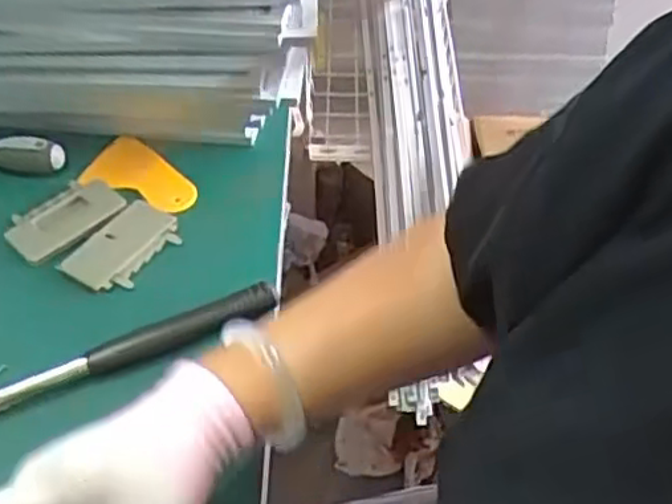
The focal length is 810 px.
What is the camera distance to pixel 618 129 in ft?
0.99

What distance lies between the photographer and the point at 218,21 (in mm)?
592

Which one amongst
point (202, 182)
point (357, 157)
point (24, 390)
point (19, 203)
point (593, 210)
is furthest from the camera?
point (357, 157)

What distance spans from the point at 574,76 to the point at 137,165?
1221mm

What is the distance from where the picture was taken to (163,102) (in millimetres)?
651

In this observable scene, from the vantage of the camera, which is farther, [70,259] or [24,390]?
[70,259]

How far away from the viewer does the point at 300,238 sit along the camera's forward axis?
4.073 ft

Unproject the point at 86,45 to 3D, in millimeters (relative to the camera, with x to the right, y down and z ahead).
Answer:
(-183, -152, 601)

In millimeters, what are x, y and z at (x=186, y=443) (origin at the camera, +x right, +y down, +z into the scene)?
(-74, 95, 403)

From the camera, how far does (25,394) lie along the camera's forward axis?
520mm

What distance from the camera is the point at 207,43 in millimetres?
601

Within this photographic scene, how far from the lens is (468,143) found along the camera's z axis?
120.5cm

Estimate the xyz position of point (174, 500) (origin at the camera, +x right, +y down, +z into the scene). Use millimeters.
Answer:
(-78, 120, 394)

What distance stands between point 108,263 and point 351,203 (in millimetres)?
881

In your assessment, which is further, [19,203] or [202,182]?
[202,182]

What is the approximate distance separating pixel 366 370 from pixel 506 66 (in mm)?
1184

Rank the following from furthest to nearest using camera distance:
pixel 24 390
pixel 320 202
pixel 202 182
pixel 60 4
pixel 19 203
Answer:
pixel 320 202
pixel 202 182
pixel 19 203
pixel 60 4
pixel 24 390

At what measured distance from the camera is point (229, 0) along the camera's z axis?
1.913 ft

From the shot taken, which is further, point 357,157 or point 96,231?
point 357,157

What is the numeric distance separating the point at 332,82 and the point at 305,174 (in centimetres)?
16.5

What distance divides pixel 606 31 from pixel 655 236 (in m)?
1.48

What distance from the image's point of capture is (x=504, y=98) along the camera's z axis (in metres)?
1.60

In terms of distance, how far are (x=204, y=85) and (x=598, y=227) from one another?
1.300 ft
